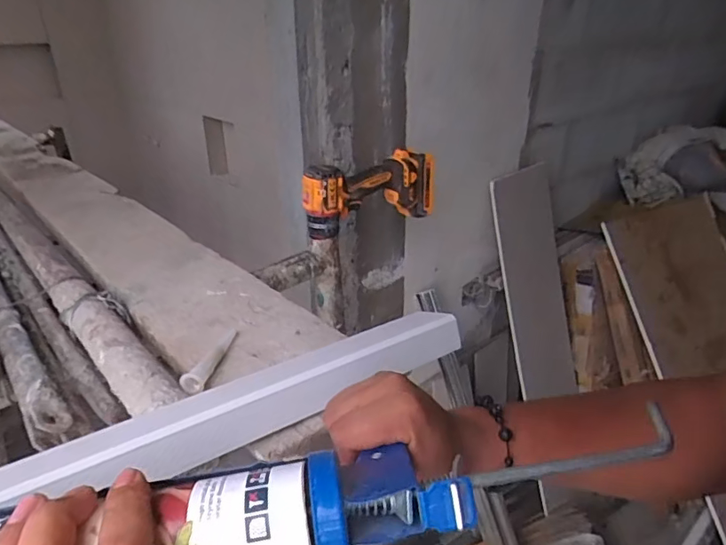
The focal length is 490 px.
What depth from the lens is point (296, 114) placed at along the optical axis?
890 millimetres

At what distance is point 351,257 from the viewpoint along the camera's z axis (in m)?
1.09

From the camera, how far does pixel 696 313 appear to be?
157.0 cm

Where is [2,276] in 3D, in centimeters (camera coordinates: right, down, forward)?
(-53.3, 0.6, 73.1)

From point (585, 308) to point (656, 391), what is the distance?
4.540 ft

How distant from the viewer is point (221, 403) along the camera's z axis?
38.9cm

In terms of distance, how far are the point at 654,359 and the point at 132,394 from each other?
5.310 feet

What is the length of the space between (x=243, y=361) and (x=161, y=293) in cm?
20.1

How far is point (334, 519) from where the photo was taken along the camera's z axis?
9.31 inches

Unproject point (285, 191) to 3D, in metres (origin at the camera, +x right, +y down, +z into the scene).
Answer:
(-0.168, -0.176, 1.072)

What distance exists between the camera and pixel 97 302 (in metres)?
0.59

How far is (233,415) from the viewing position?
14.98 inches

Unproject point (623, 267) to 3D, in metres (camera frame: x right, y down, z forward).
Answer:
(0.818, -0.015, 1.554)

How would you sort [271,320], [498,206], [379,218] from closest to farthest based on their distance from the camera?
[271,320] → [379,218] → [498,206]

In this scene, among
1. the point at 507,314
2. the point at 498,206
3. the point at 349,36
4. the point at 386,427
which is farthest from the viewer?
the point at 507,314

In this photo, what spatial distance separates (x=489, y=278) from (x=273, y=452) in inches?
46.90

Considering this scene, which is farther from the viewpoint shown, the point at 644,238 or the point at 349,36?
the point at 644,238

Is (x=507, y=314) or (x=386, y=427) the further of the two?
(x=507, y=314)

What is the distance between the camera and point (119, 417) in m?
0.48

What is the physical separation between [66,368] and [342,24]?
0.70 m

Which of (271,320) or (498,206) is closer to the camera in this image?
(271,320)

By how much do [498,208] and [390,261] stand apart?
1.528 feet

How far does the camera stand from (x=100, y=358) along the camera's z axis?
0.51 metres
